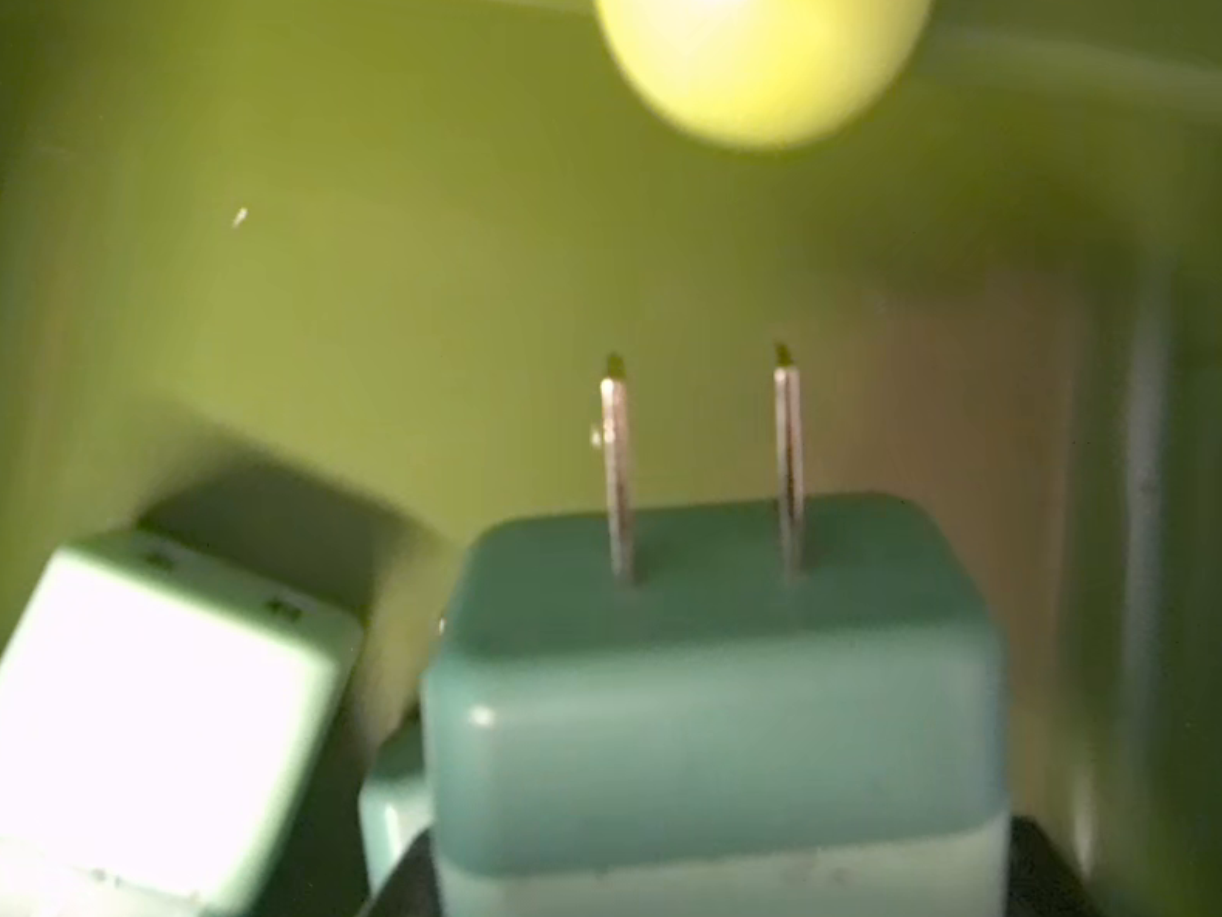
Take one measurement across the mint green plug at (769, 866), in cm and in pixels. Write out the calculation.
True span: about 4.0 cm
Opposite edges: (440, 893), (1007, 848)
Span in pixels = sqrt((1007 - 440)^2 + (893 - 848)^2) = 569 px
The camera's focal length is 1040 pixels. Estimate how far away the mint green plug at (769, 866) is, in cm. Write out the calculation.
Depth = focal length * true span / span in pixels = 1040 * 4.0 / 569 = 7.3 cm
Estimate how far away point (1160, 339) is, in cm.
18.6
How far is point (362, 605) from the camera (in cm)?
16.5
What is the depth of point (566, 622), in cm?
7.5
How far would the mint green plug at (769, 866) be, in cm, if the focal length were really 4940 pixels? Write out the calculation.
Depth = focal length * true span / span in pixels = 4940 * 4.0 / 569 = 34.7 cm
